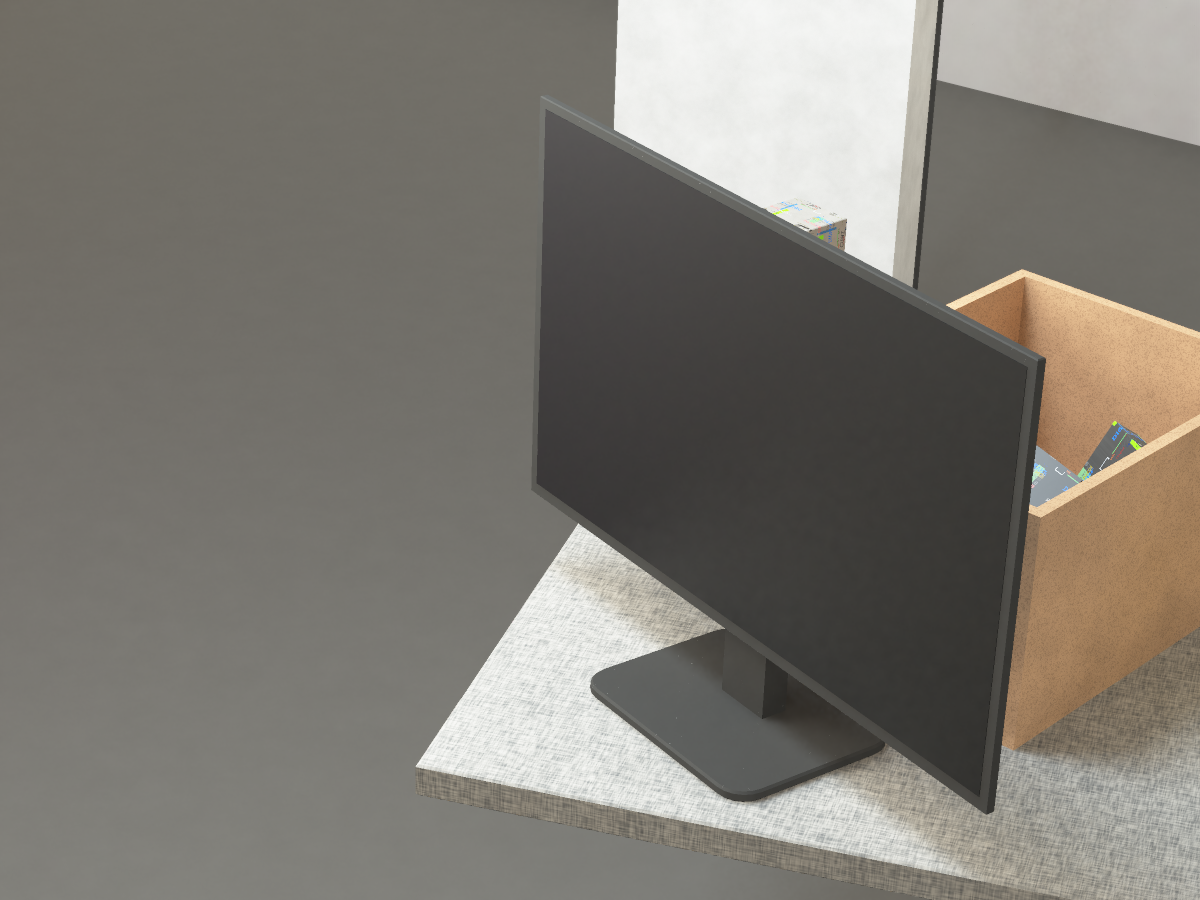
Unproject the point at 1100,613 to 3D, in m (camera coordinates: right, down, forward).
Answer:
(0.421, 0.138, 2.353)

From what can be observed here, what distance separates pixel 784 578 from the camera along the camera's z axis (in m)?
2.24

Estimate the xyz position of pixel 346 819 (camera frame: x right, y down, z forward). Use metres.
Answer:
(-0.319, 0.465, 3.522)

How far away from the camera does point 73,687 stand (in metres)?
3.78

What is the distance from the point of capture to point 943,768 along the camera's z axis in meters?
2.12

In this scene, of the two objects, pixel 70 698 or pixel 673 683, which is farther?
pixel 70 698

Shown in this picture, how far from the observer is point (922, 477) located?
2.06m

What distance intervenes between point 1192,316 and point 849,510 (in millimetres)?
2986

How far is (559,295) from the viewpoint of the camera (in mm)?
2412

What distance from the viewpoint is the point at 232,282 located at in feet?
16.36

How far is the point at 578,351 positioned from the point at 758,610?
0.29 meters

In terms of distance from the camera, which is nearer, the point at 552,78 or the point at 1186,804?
the point at 1186,804

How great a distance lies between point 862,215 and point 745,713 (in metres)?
1.46

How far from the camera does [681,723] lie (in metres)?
2.32

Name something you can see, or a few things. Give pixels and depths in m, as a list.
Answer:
- monitor (779, 473): 2.207 m

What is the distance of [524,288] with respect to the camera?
5004mm

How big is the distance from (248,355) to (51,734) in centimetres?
118.2

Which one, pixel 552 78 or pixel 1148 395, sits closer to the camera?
pixel 1148 395
